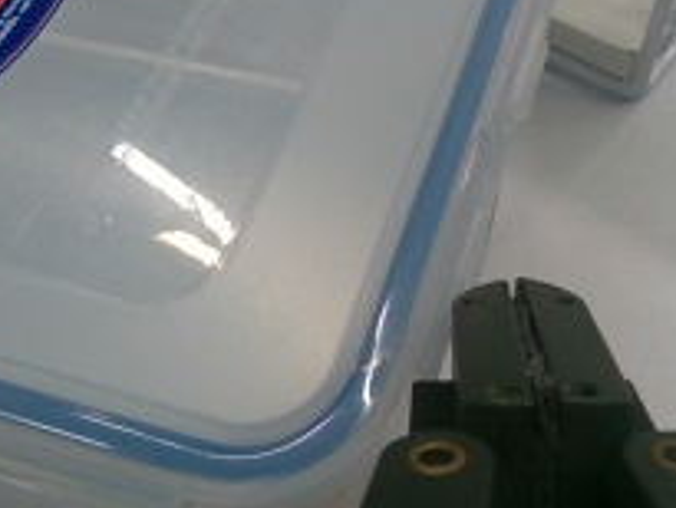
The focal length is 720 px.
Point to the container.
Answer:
(133, 186)

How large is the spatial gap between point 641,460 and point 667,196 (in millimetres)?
129

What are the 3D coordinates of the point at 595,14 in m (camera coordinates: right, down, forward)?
(0.071, -0.066, 0.193)

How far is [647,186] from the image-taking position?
177 millimetres

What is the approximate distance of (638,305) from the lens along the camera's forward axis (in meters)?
0.162

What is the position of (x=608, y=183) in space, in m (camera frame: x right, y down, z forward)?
(0.071, -0.019, 0.180)

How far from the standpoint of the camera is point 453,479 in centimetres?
6.6

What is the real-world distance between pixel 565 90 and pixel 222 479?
0.144 meters

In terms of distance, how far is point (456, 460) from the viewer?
69mm

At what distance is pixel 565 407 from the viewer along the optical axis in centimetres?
7.3

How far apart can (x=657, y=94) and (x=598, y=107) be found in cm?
1.7

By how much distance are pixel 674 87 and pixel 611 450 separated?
0.153 m

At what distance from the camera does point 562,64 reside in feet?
0.651

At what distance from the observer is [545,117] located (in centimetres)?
19.4

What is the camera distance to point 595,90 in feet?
0.641
